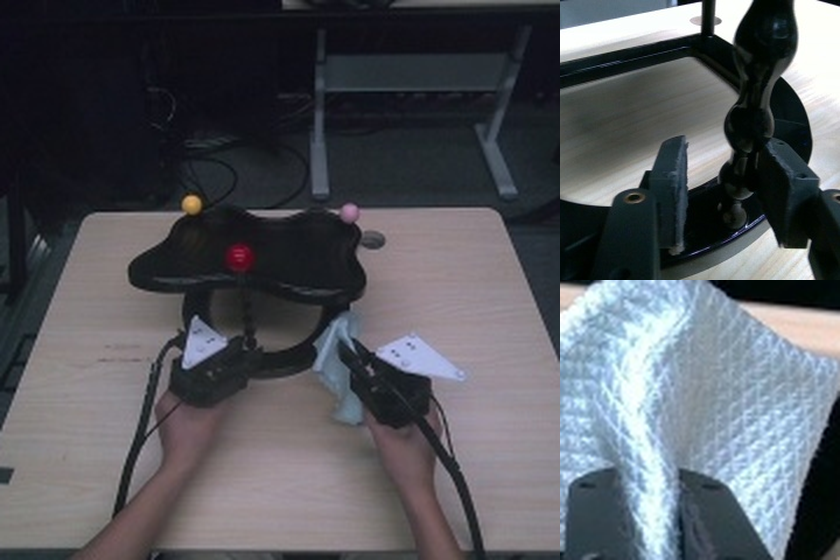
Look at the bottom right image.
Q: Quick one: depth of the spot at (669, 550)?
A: about 8.4 centimeters
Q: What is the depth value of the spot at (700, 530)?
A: about 8.0 centimeters
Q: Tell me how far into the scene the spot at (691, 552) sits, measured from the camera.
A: about 8.0 centimeters
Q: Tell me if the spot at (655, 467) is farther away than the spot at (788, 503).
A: no
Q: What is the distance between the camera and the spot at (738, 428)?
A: about 11.8 centimeters
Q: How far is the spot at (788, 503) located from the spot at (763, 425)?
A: about 1.8 centimeters
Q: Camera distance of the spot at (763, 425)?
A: about 12.3 centimeters
